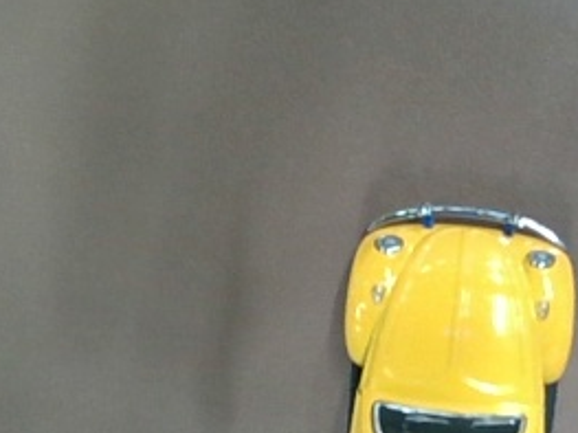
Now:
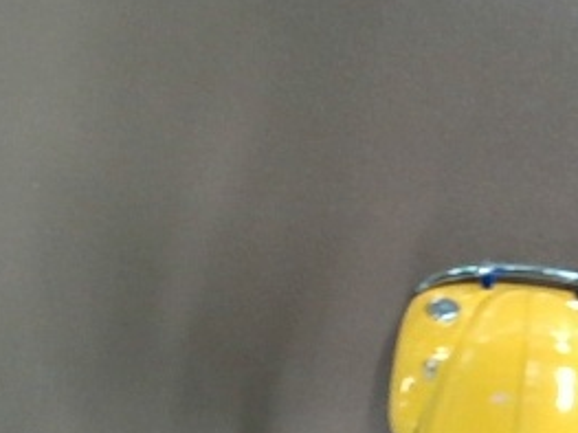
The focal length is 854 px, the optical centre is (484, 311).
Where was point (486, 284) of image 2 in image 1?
[427, 223]
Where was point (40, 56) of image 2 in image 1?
[28, 30]
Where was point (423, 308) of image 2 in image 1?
[372, 244]
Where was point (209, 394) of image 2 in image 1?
[186, 328]
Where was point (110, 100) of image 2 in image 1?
[92, 68]
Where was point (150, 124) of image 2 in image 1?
[128, 89]
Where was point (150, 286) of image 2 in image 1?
[131, 234]
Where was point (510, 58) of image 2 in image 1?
[443, 28]
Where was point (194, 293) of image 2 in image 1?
[171, 239]
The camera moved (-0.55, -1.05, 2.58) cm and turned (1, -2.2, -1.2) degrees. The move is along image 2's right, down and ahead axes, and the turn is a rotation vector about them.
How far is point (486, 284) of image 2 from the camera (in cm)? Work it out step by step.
In image 1: (427, 223)
Lens distortion: small
Without the rotation = (427, 223) rotated by (-1, 2.2, 1.2) degrees = (462, 237)
Parallax in y = 237 − 284 = -47 px
Pixels from centre = 237 − 311 = -74 px
Depth = (focal length × move down − pixels from centre × move ahead) ÷ parallax = (854 × (-1.05) − (-74) × 2.58) ÷ (-47) = (-896.7 − (-190.92)) ÷ (-47) = -705.78 ÷ (-47) = 15.0 cm
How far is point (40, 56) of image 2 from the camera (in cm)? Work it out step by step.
In image 1: (28, 30)
Lens distortion: small
Without the rotation = (28, 30) rotated by (-1, 2.2, 1.2) degrees = (77, 43)
Parallax in x = 77 − 40 = 37 px
Pixels from centre = 77 − 484 = -407 px
Depth = (focal length × move right − pixels from centre × move ahead) ÷ parallax = (854 × (-0.55) − (-407) × 2.58) ÷ 37 = (-469.7 − (-1050.06)) ÷ 37 = 580.36 ÷ 37 = 15.7 cm
